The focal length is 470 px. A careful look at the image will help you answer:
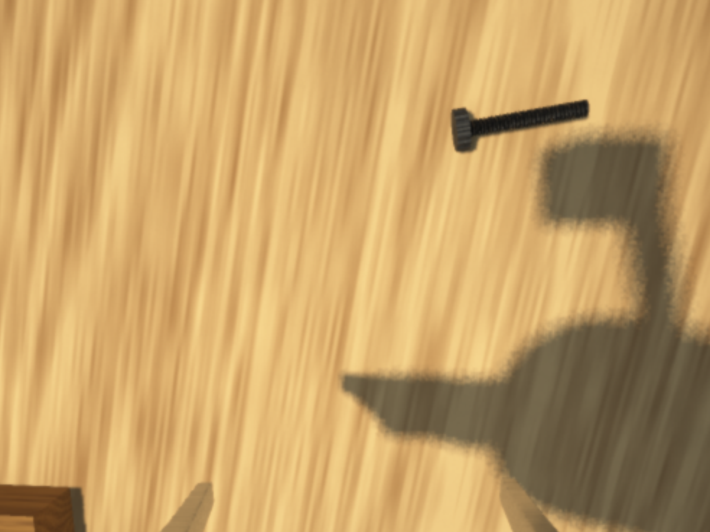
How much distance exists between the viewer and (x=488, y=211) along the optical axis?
0.17 m

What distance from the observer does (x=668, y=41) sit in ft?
0.53

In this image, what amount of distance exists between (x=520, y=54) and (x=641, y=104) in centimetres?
4.5

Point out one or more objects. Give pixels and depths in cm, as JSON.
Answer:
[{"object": "bolt", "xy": [511, 120], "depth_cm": 16.0}]

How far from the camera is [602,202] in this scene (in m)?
0.17

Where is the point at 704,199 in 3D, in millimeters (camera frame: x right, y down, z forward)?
(122, -23, 165)

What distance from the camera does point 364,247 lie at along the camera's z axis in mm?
178

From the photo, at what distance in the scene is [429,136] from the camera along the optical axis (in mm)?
172

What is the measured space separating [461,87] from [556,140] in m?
0.04

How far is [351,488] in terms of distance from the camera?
0.616 feet

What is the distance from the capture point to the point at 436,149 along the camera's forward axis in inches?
6.79

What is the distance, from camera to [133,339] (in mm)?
191

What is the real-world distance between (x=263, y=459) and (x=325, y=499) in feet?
0.10

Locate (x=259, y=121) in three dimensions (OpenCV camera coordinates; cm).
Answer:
(-3.6, -5.4, 17.8)
